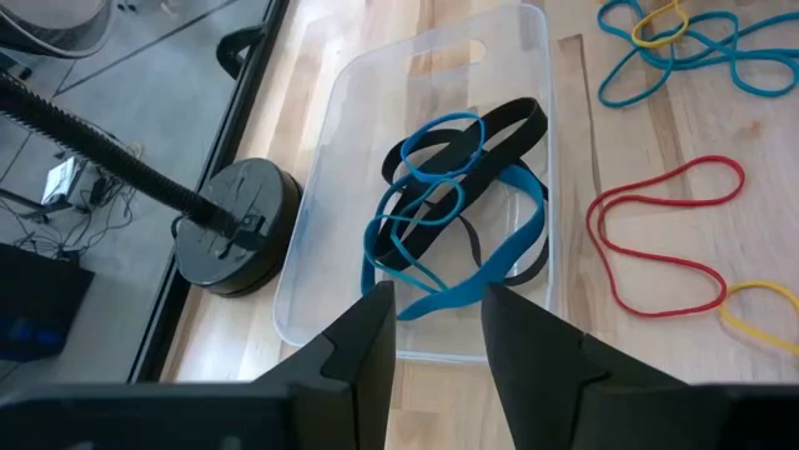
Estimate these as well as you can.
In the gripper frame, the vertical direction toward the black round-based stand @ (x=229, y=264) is down.
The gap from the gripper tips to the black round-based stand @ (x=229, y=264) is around 26.2 cm.
